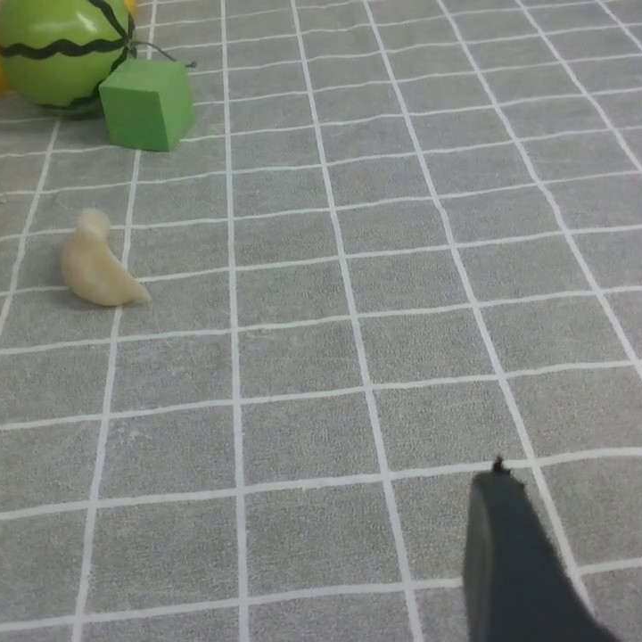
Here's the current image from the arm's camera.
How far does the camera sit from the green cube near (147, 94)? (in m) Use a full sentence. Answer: The green cube near (147, 94) is at a depth of 0.408 m.
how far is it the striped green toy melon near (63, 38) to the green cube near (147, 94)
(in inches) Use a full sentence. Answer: The distance from the striped green toy melon near (63, 38) to the green cube near (147, 94) is 2.1 in.
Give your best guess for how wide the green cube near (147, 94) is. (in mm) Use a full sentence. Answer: A gripper closing on the green cube near (147, 94) needs an opening of about 49 mm.
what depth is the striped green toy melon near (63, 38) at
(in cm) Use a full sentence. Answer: The camera is separated from the striped green toy melon near (63, 38) by 41.4 cm.
